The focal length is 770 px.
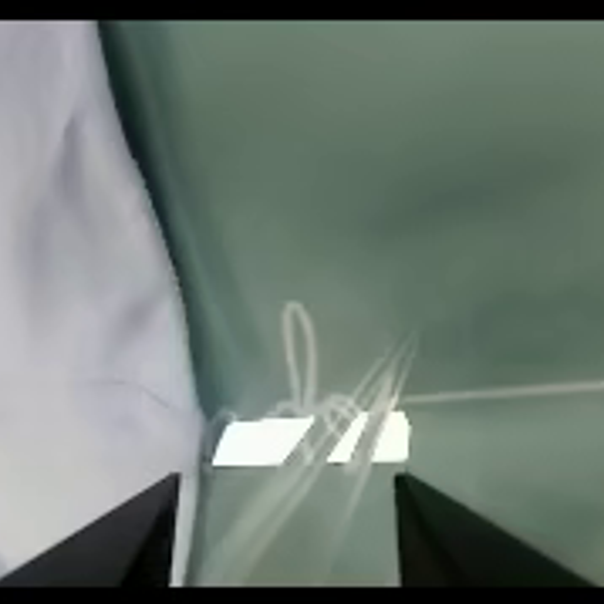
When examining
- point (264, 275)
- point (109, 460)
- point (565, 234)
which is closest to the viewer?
point (565, 234)

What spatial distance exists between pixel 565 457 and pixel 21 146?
0.475ft

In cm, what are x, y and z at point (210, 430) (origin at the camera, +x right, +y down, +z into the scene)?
(-2.5, 3.5, 20.7)

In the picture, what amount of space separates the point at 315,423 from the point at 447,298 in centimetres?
5.3

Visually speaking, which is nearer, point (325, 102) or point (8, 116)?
point (325, 102)

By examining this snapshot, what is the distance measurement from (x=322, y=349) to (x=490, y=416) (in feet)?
0.13

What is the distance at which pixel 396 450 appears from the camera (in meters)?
0.18

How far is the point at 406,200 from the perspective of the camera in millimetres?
148

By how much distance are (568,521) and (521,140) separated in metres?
0.08

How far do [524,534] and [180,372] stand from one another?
9.3cm

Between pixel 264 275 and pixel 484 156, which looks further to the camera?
pixel 264 275

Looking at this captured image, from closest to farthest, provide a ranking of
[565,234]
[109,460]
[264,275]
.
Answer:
[565,234] → [264,275] → [109,460]

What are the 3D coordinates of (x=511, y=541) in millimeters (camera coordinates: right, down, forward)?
(41, 47, 150)

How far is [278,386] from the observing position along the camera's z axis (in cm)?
18.8

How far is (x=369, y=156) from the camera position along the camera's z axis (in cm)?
14.8

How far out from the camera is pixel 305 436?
0.19 m

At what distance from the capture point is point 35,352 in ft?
0.75

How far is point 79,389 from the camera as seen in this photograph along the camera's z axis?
0.23 metres

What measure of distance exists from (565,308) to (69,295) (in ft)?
0.43

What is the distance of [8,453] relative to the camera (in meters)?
0.27

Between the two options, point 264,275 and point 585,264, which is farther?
point 264,275

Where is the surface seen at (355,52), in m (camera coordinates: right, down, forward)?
(0.010, -0.044, 0.140)

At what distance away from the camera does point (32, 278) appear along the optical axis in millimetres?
212
